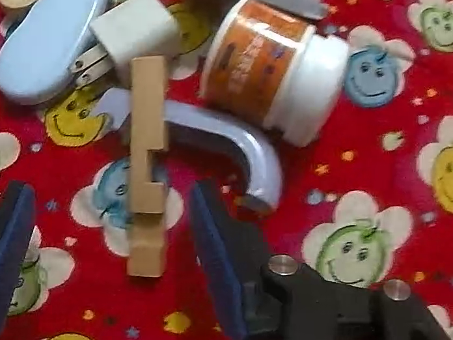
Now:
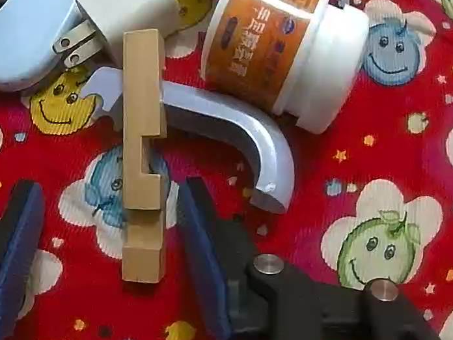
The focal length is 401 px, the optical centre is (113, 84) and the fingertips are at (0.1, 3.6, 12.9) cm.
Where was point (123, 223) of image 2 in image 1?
[127, 225]
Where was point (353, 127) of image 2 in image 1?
[333, 143]
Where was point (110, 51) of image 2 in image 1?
[119, 72]
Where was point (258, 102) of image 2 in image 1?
[250, 118]
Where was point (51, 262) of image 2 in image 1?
[63, 259]
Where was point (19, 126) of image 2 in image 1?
[35, 137]
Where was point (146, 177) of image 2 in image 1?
[150, 185]
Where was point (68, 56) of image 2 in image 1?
[80, 76]
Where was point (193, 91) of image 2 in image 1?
[193, 109]
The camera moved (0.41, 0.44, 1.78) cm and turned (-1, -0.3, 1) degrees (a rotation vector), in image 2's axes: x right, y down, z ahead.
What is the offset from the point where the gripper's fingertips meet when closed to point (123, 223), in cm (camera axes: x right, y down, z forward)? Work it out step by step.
Same point in image 1: (127, 225)
Lens distortion: small
With the camera's turn undone = (127, 225) rotated by (1, 0.3, -1) degrees = (131, 217)
Disparity in x = 131 - 123 = 8 px, too small to triangulate
Estimated depth ≈ 12.3 cm
Right of the camera ≈ 0.3 cm
Down from the camera ≈ 4.5 cm
From the fingertips = (right, down, depth) - fingertips = (0.3, 4.5, 12.3) - (0.1, 3.6, 12.9) = (0.2, 0.9, -0.6) cm
If I closed now, would that point be between the fingertips? yes
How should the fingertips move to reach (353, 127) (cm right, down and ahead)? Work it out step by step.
Same point in image 1: (333, 143)
Lens distortion: too large to triangulate
Estimated depth ≈ 11.7 cm
Right of the camera ≈ 8.1 cm
Down from the camera ≈ 1.4 cm
From the fingertips = (right, down, depth) - fingertips = (8.1, 1.4, 11.7) - (0.1, 3.6, 12.9) = (8.0, -2.2, -1.2) cm
If I closed now, would that point be between the fingertips? no
